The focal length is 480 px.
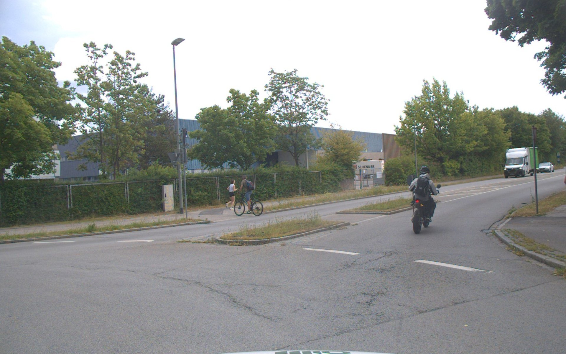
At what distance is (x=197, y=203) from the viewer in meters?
29.1

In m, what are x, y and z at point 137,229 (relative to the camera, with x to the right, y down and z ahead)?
(-5.72, 1.99, 18.13)

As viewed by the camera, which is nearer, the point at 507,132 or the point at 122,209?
the point at 122,209

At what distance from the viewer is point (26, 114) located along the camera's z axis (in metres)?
20.4

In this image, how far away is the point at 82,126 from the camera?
26.9 metres

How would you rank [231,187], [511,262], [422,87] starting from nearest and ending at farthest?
[511,262] → [231,187] → [422,87]

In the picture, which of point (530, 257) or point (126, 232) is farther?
point (126, 232)

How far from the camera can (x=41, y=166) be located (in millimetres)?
21832

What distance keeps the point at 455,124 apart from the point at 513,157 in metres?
8.03

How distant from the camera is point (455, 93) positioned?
178 ft

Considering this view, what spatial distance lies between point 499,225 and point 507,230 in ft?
4.43

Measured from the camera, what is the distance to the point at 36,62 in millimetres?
23536

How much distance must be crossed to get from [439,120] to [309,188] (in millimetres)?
25704

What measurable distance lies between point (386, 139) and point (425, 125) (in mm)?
13185

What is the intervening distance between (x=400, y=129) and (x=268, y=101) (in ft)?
89.3

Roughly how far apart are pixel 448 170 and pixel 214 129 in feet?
112

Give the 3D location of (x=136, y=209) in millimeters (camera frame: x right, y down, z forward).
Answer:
(-8379, 1863, 26444)

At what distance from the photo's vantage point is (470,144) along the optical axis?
5906 centimetres

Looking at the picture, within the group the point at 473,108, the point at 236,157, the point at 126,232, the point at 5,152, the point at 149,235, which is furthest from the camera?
the point at 473,108

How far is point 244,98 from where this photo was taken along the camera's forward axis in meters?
32.8

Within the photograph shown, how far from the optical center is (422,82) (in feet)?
185

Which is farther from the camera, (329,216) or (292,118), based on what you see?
(292,118)

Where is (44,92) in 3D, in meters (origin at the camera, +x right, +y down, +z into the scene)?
(-12.15, -3.89, 23.73)
